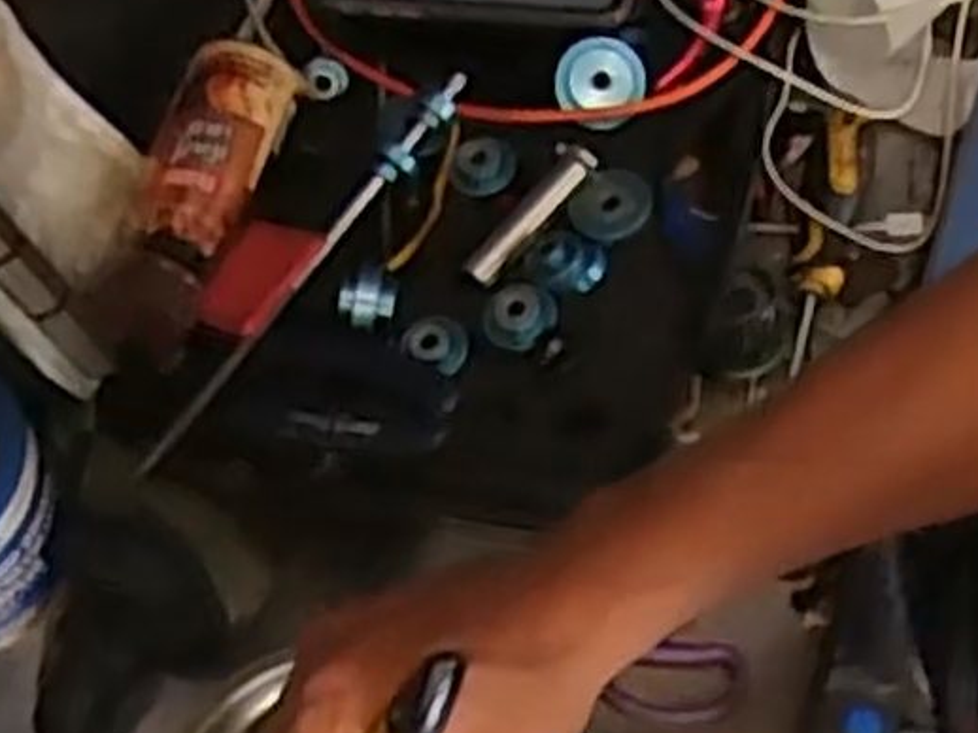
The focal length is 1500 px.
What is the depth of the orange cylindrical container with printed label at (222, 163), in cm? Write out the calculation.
Endpoints: (263, 47), (167, 240)
True size ≈ 9.6 cm
Size in pixels = √((263 - 167)² + (240 - 47)²) = 216 px
Depth = focal length · true size / size in pixels = 1500 · 9.6 / 216 = 66.7 cm
